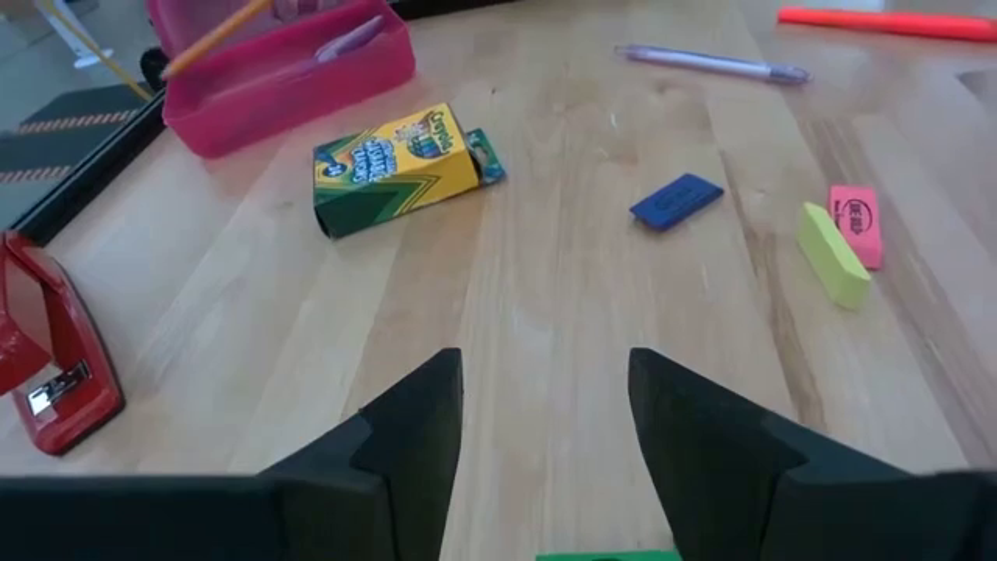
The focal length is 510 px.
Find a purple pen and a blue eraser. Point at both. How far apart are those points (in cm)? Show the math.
Purple pen: at (709, 63), depth: about 34.9 cm
Blue eraser: at (676, 203), depth: about 25.9 cm
Difference in the image plane: about 12.5 cm
Depth difference = 34.9 - 25.9 = 9.0 cm
Distance = sqrt(difference in the image plane^2 + depth difference^2) = sqrt(12.5^2 + 9.0^2) = 15.4 cm
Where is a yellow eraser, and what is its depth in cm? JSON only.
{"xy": [835, 254], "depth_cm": 20.5}
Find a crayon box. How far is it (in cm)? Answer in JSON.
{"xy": [396, 164], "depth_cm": 30.1}
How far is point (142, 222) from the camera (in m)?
0.368
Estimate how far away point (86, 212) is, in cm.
39.5
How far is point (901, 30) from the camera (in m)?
0.330
